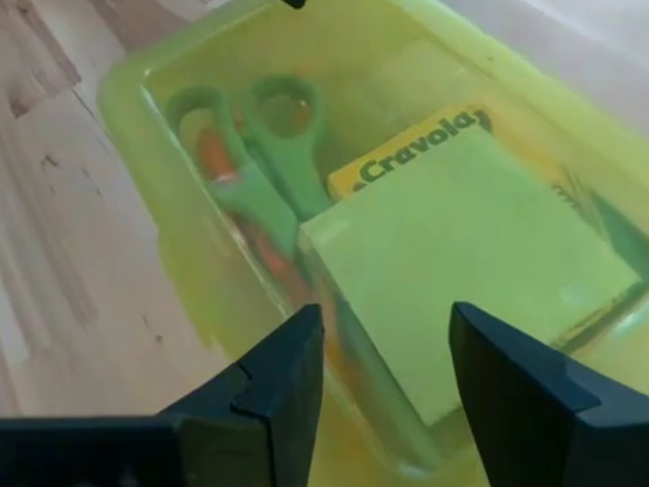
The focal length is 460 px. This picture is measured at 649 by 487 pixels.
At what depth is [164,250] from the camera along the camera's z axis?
0.209 metres

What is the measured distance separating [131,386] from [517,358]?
0.155 meters

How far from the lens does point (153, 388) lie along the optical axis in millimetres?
177

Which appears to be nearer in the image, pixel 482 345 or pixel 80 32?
pixel 482 345

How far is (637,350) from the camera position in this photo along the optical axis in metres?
0.139

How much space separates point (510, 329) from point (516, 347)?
1.0 centimetres

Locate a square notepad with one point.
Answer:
(468,243)

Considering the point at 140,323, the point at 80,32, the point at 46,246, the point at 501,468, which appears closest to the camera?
the point at 501,468

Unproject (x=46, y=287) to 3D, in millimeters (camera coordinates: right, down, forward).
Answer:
(-125, 20, 211)

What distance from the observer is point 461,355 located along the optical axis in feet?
0.310

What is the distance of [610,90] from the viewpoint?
0.209 metres

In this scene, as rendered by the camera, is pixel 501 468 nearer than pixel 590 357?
Yes

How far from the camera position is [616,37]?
0.740ft

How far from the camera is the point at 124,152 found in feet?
0.796

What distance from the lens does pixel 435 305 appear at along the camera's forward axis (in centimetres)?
15.3

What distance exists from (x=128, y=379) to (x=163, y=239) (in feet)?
0.208

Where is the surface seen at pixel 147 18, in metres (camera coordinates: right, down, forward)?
(-0.118, -0.151, 0.310)
